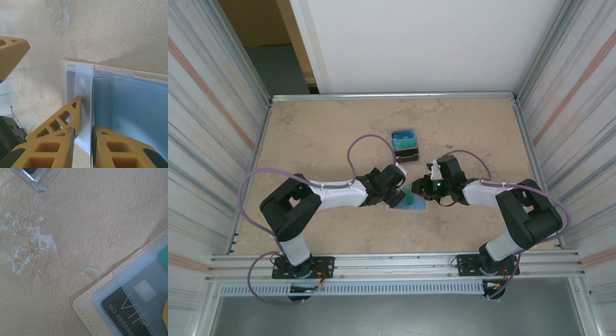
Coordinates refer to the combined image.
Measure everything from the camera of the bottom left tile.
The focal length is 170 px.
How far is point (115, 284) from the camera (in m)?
0.110
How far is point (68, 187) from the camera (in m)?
0.129
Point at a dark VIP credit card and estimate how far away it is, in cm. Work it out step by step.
Location: (131, 310)
Endpoints: (120, 331), (140, 318)
Span in pixels = sqrt((140 - 120)^2 + (331 - 318)^2) = 24 px
Real span: about 1.5 cm
Depth = focal length * real span / span in pixels = 170 * 1.5 / 24 = 10.6 cm
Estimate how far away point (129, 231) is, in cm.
11.3
